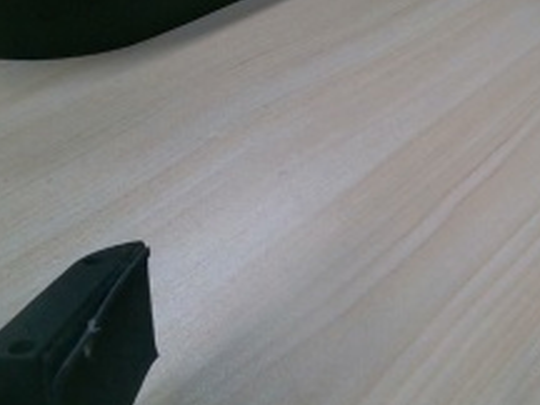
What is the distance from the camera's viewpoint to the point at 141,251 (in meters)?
0.094

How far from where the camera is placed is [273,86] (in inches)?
7.27

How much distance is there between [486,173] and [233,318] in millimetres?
99

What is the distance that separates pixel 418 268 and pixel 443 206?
25mm

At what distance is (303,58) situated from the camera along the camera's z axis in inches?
7.62

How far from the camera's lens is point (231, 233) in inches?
6.06

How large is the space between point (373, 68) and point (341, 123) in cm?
3.0

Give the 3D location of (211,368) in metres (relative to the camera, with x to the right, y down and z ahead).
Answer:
(-0.015, 0.042, 0.134)

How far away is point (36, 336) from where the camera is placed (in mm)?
68

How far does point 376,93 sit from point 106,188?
3.79 inches

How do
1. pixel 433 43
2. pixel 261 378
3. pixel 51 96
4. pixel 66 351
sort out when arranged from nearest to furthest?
pixel 66 351, pixel 261 378, pixel 51 96, pixel 433 43

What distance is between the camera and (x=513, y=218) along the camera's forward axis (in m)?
0.172

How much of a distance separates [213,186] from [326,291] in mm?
45

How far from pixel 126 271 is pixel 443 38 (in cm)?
17.1

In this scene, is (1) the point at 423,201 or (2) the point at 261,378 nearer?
(2) the point at 261,378

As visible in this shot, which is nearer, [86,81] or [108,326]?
[108,326]

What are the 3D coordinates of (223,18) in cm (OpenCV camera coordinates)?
(-1.6, -6.4, 19.7)

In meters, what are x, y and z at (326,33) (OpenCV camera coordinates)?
(0.021, -0.061, 0.202)

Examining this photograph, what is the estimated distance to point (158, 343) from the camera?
135mm

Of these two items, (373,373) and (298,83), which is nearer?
(373,373)

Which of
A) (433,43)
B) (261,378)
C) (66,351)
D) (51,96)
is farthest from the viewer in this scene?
(433,43)

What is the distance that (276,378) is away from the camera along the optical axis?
0.442 ft

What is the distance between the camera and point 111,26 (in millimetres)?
174
